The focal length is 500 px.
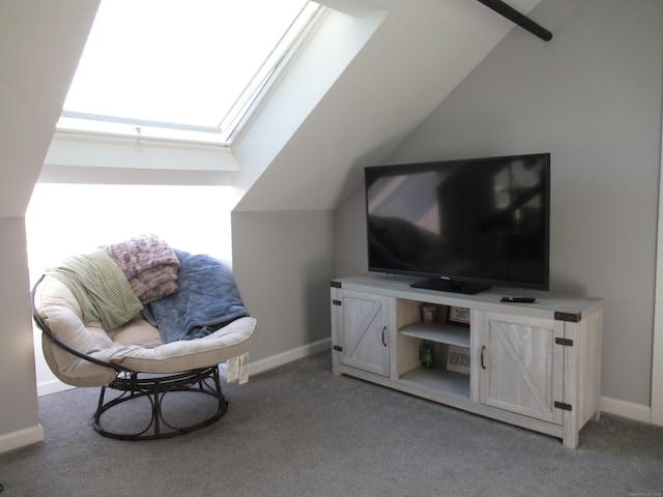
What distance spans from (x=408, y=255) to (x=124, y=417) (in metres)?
1.94

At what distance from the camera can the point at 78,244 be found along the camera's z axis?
3.46m

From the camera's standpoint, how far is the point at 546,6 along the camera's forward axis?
2812 millimetres

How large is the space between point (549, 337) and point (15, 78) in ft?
8.27

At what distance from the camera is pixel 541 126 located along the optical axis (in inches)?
115

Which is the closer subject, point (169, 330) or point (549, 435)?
point (549, 435)

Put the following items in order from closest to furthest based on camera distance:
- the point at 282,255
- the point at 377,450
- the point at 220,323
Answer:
the point at 377,450 → the point at 220,323 → the point at 282,255

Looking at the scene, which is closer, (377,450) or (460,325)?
(377,450)

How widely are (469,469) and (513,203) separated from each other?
1.34 m

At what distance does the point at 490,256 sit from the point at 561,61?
1177 mm

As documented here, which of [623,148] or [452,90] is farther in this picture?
[452,90]

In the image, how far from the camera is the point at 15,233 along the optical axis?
8.12 feet

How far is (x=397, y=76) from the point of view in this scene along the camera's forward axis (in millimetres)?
2803

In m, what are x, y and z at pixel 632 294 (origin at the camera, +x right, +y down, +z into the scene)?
(1.60, 0.25, 2.65)

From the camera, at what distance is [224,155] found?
127 inches

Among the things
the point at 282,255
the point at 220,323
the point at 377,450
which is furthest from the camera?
the point at 282,255

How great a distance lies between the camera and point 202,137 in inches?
124

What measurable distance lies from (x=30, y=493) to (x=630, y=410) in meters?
2.98

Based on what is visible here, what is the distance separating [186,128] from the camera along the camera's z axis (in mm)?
3027

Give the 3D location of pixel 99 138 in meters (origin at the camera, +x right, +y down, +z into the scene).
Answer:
(-1.25, -0.60, 2.69)

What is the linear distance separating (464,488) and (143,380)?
1.63m

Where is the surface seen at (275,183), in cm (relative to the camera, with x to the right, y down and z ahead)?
(-37, -43, 327)

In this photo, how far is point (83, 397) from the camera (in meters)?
3.16
